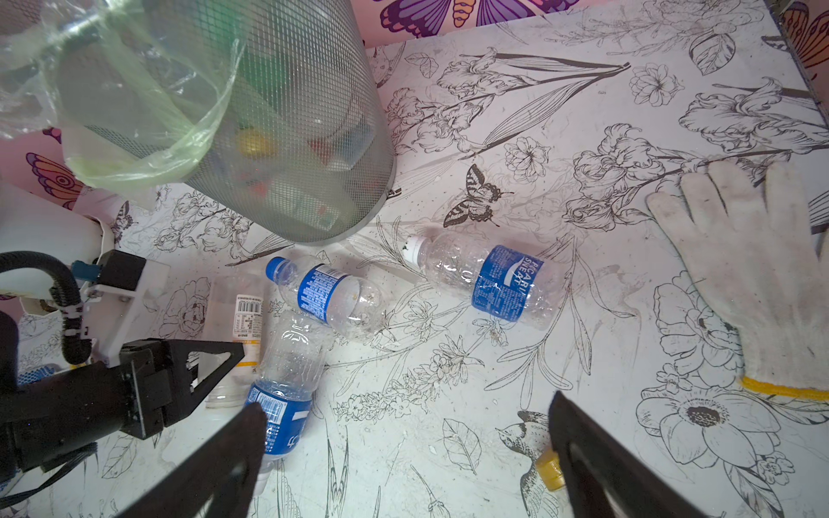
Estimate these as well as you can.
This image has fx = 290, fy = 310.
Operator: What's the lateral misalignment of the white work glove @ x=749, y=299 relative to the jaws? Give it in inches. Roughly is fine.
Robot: Right 12 in.
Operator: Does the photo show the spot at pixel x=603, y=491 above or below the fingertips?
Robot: Below.
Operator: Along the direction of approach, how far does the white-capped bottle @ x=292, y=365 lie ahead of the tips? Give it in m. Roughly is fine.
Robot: 0.16 m.
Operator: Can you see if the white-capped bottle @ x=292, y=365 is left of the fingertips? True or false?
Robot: True.
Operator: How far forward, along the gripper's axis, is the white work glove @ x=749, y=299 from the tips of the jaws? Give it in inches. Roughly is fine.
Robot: 6 in.
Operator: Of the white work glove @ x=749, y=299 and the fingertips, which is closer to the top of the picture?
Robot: The white work glove @ x=749, y=299.
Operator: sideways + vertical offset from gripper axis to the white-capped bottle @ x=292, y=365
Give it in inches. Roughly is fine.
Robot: Left 5 in; down 6 in.
